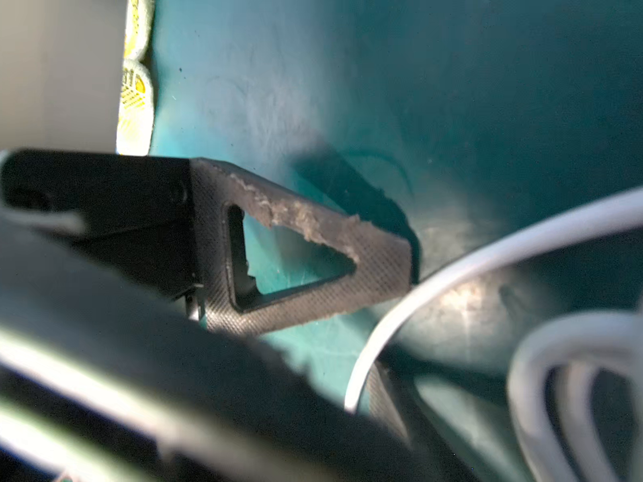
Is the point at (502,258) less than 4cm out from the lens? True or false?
false
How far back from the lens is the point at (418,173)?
Somewhere near 7.5cm.
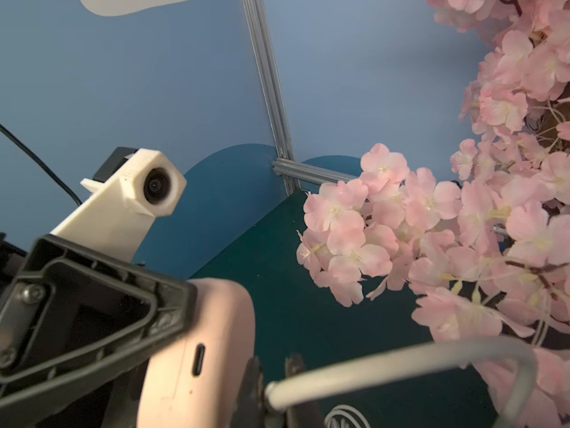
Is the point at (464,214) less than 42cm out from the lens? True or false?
true
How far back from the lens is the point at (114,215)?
Somewhere near 16.4cm.
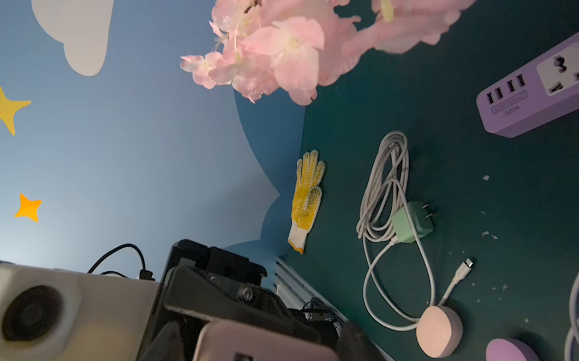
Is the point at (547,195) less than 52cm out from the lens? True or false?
true
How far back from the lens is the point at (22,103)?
Somewhere near 61.7cm.
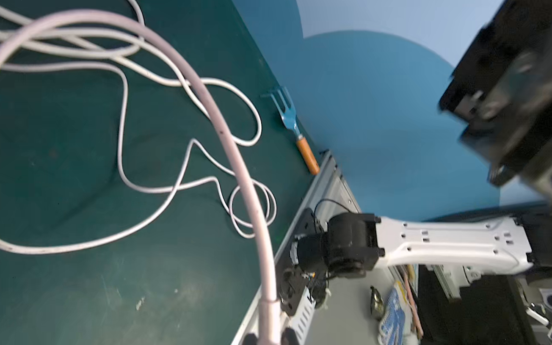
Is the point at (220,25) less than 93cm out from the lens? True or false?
true
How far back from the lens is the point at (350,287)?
Somewhere near 62.4cm.
